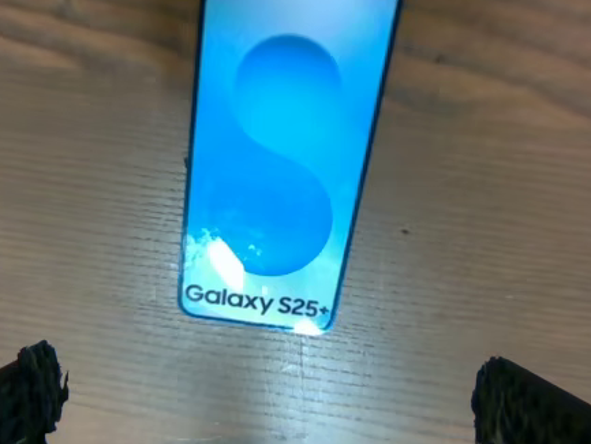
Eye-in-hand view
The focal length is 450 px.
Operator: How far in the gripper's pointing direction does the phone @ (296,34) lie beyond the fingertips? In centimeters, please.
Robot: It's 11.2 cm.
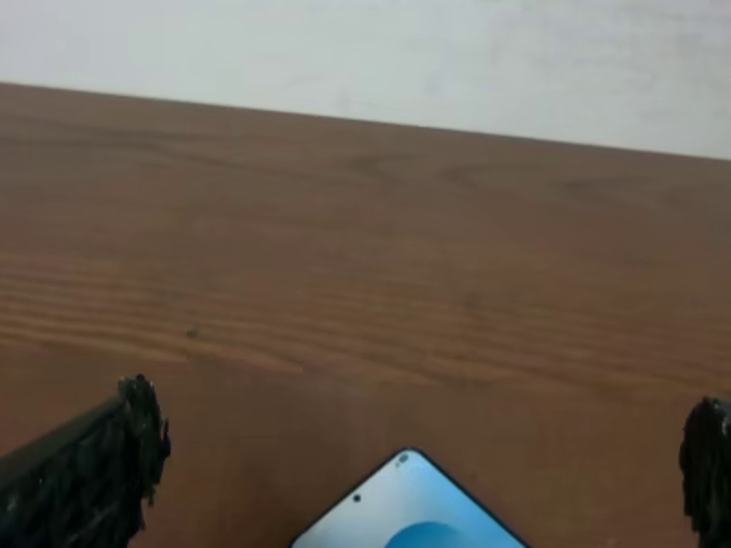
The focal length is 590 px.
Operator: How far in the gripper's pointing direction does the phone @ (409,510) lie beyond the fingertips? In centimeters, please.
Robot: It's 9.7 cm.
